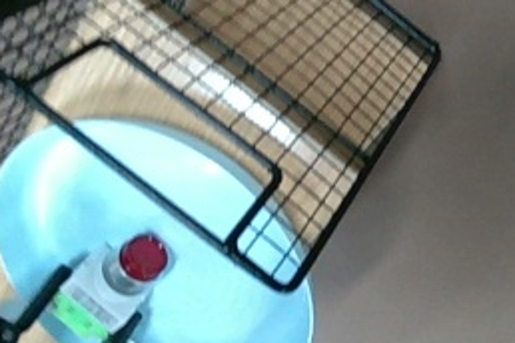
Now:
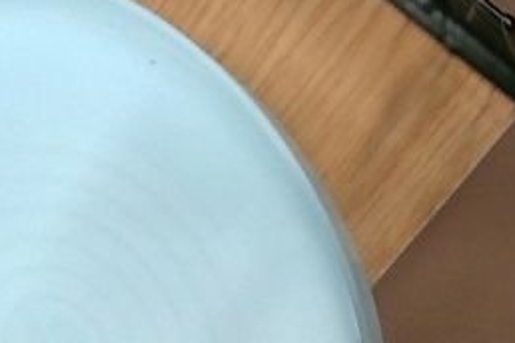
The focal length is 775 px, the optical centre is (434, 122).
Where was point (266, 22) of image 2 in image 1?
[231, 145]
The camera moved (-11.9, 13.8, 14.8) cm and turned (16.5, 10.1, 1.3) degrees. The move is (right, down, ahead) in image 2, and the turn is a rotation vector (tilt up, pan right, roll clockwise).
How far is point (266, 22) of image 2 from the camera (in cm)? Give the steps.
In image 1: (231, 145)
Lens distortion: small
Corrected for the turn = (231, 145) rotated by (-16.5, -10.1, -1.3) degrees = (63, 394)
Disparity in y = 394 - 22 = 372 px
Pixels from centre = 394 - 122 = 272 px
Depth = (focal length * move down - pixels from centre * move ahead) / disparity = (775 * 13.8 - 272 * 14.8) / 372 = (10695 - 4025.6) / 372 = 6669.4 / 372 = 17.9 cm
